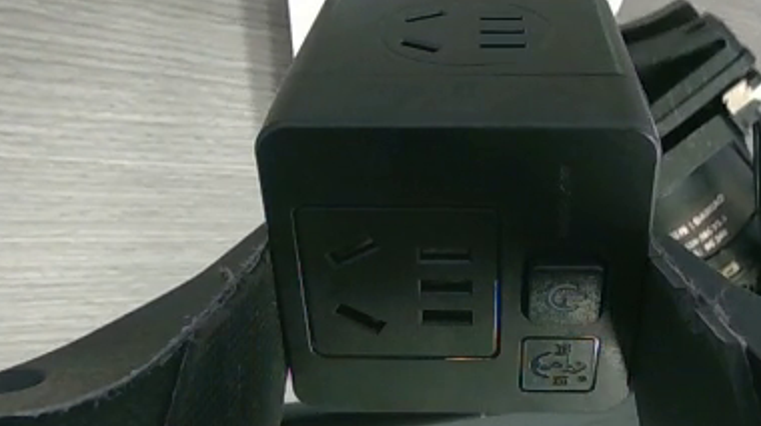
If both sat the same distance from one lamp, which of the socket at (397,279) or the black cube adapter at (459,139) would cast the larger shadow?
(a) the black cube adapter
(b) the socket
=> (a)
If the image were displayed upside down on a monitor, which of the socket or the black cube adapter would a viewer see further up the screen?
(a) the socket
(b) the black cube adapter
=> (a)
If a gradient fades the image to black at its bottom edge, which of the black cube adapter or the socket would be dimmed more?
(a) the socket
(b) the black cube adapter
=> (a)
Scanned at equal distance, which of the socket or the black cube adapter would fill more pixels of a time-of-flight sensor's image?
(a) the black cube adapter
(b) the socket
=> (a)
